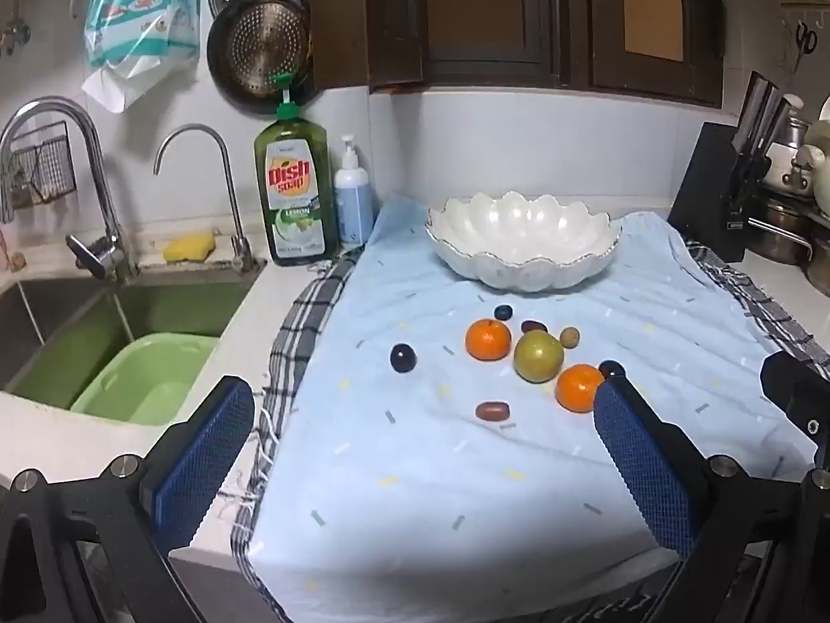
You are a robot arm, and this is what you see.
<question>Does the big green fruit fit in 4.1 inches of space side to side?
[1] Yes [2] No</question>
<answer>1</answer>
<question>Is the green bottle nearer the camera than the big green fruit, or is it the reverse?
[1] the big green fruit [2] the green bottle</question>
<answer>1</answer>
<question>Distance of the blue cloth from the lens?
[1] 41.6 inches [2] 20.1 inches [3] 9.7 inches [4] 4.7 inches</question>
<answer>3</answer>
